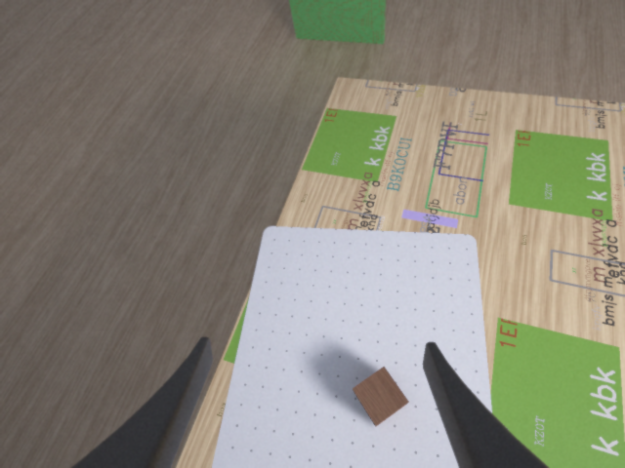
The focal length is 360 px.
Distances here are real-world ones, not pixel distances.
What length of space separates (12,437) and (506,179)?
164.1cm

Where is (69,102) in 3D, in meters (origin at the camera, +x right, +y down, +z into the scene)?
(-1.386, -0.750, 2.084)

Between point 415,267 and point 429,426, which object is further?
point 415,267

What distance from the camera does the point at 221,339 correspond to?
50.33 inches

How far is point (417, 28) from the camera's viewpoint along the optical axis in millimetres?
1959

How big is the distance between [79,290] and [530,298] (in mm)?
1587

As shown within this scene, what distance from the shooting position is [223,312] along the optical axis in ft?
4.35

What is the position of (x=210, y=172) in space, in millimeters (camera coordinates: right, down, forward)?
(-467, -284, 1670)

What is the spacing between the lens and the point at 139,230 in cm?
156.5

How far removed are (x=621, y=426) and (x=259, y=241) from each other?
1.23 metres

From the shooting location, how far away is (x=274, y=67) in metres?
1.97

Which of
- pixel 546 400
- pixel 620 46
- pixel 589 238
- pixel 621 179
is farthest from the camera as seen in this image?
pixel 620 46

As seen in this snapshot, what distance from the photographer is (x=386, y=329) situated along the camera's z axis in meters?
0.42

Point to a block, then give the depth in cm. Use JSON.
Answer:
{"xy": [380, 396], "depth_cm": 35.0}

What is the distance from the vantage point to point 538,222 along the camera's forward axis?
454 mm

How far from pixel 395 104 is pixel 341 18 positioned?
5.178 feet

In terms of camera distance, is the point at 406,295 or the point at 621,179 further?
the point at 621,179

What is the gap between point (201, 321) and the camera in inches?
52.06
